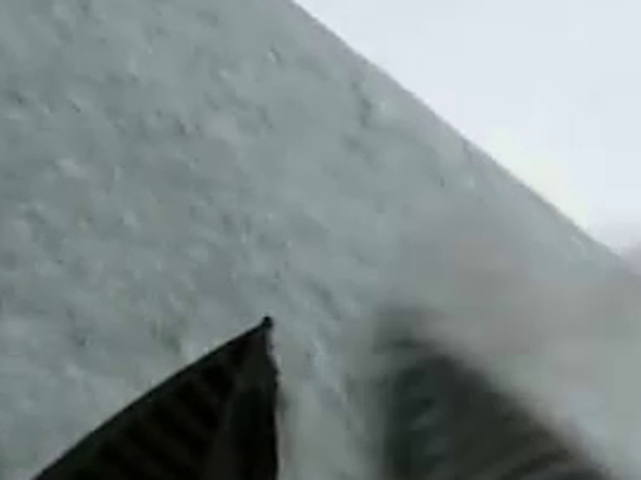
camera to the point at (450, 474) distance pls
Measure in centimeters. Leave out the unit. 10.3
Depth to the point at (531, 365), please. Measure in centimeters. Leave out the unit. 39.0
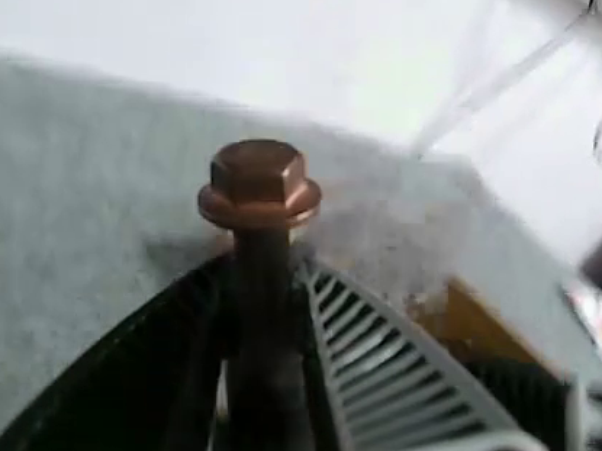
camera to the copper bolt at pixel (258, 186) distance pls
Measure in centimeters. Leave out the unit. 10.8
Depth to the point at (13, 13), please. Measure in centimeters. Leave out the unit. 40.2
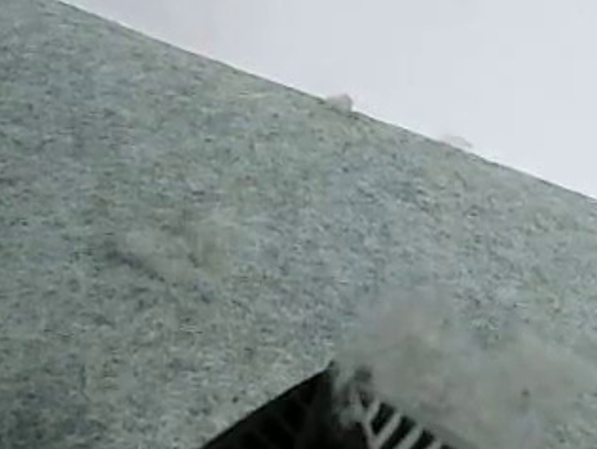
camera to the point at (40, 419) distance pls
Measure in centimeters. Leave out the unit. 23.1
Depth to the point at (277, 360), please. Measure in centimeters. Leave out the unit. 27.2
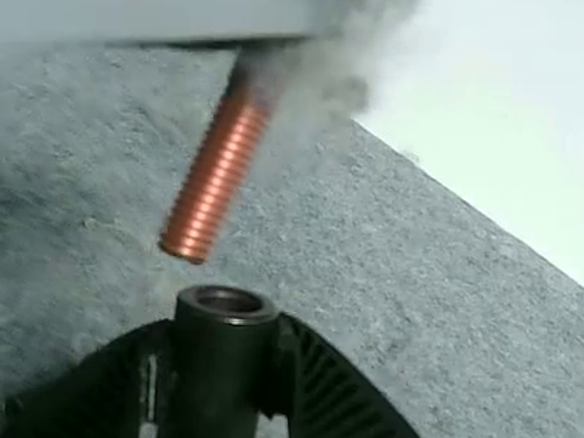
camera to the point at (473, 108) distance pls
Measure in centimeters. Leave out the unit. 44.9
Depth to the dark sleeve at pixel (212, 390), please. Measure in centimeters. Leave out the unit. 11.8
